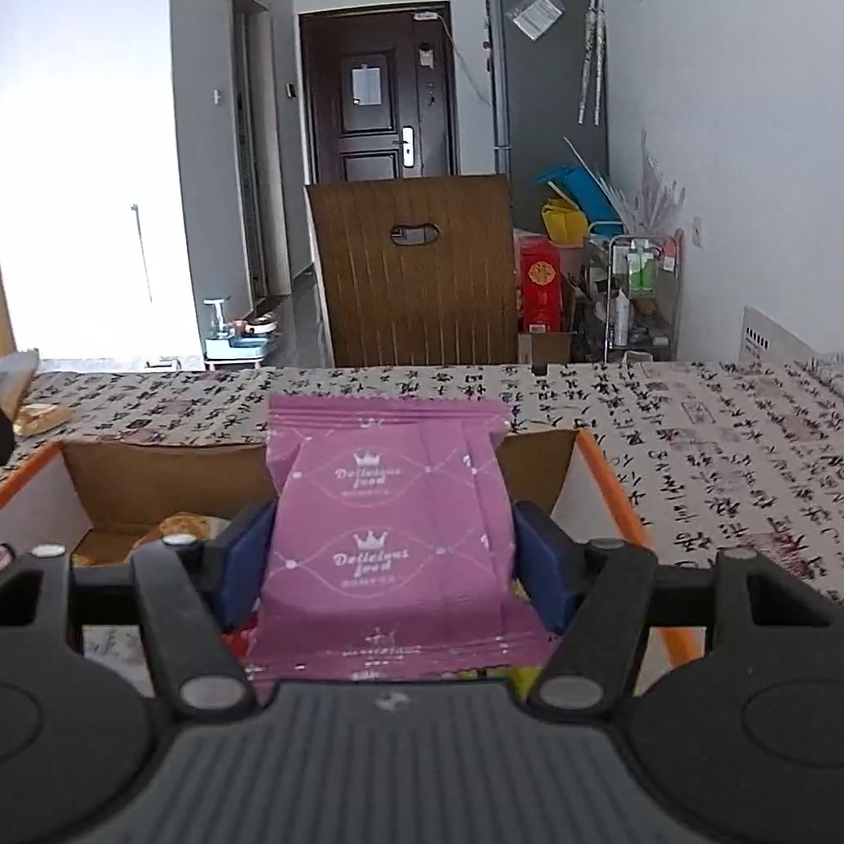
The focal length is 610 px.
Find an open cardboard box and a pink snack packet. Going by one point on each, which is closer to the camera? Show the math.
Open cardboard box: at (164, 472), depth ≈ 35.1 cm
Pink snack packet: at (393, 542), depth ≈ 12.3 cm
Comparison: 12.3 < 35.1
Answer: pink snack packet
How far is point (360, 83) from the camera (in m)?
4.365
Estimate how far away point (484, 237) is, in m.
1.156
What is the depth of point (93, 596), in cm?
8.1
